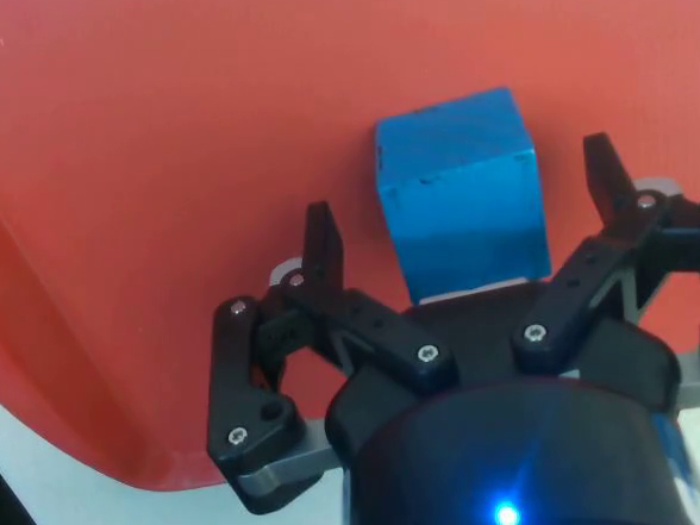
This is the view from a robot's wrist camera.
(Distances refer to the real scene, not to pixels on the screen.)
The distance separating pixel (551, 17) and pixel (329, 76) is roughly 77 millimetres.
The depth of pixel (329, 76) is 258 millimetres.
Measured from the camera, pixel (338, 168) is 278 millimetres away.
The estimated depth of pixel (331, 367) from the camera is 339 millimetres.
